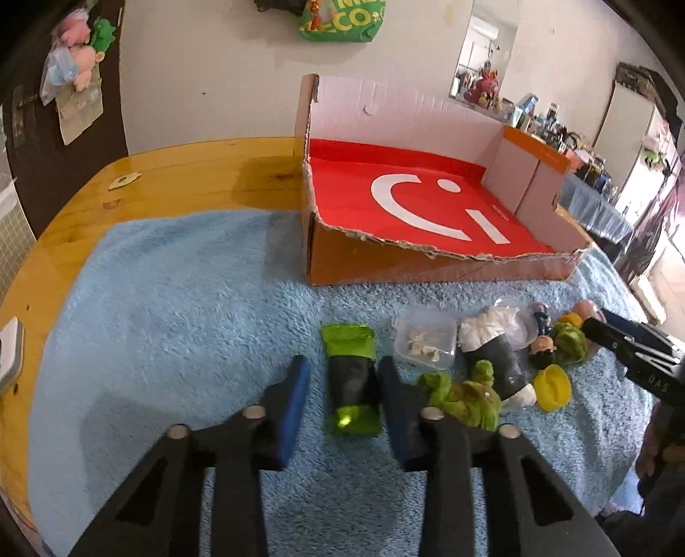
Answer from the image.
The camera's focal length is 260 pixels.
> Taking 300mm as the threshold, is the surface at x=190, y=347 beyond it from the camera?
No.
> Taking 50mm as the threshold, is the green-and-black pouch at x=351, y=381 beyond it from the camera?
Yes.
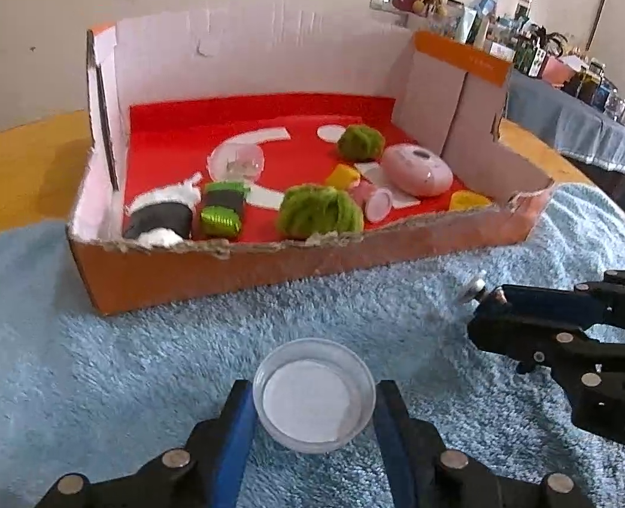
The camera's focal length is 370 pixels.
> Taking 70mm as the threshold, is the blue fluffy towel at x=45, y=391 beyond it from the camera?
Yes.
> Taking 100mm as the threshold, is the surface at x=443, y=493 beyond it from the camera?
No.
